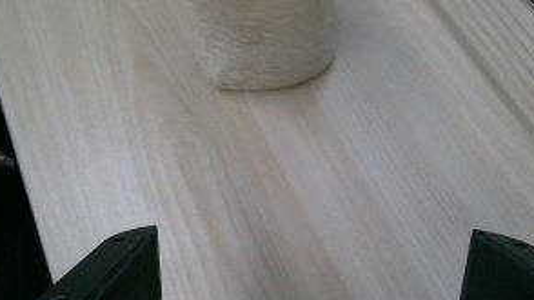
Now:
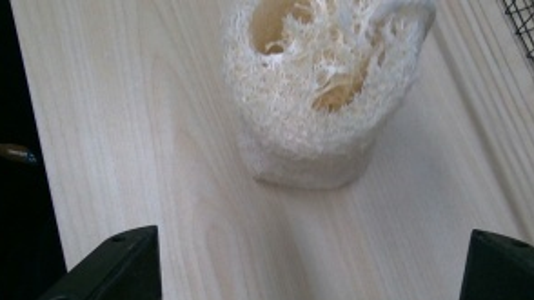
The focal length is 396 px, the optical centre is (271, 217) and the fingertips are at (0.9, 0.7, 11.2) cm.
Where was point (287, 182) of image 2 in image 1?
[253, 85]
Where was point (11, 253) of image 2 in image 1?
out of view
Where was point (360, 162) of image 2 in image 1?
[323, 51]
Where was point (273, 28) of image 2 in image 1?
out of view
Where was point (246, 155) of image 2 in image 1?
[207, 67]
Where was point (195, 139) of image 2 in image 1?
[156, 65]
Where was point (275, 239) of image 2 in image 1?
[248, 145]
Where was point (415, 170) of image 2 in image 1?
[381, 57]
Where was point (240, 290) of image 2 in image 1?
[218, 199]
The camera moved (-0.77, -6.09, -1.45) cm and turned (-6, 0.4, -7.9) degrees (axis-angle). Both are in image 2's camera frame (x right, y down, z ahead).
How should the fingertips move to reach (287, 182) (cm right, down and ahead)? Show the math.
In image 1: (253, 85)
Lens distortion: small
Without the rotation = (253, 85) rotated by (6, -0.4, 7.9) degrees = (271, 36)
Shift in y = 36 - 182 = -146 px
Pixels from centre = 36 - 217 = -181 px
Depth = (focal length · move down - pixels from centre · move ahead) / shift = (396 · (-6.09) - (-181) · (-1.45)) / (-146) = (-2411.64 - 262.45) / (-146) = -2674.09 / (-146) = 18.3 cm
Right of the camera = (x - centre x) · depth / focal length = (287 - 271) · 18.3 / 396 = 0.7 cm
Down from the camera = (y - centre y) · depth / focal length = (182 - 217) · 18.3 / 396 = -1.6 cm
Offset = (right, down, depth) - fingertips = (0.7, -1.6, 18.3) - (0.9, 0.7, 11.2) = (-0.2, -2.3, 7.1) cm
Is that point where the fingertips would close? no
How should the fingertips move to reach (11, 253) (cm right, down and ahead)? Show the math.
In image 1: out of view, so can't triangulate
Depth ≈ 28.4 cm
Right of the camera ≈ -18.8 cm
Down from the camera ≈ 2.6 cm
Offset = (right, down, depth) - fingertips = (-18.8, 2.6, 28.4) - (0.9, 0.7, 11.2) = (-19.7, 1.9, 17.2) cm
Is that point where the fingertips would close? no
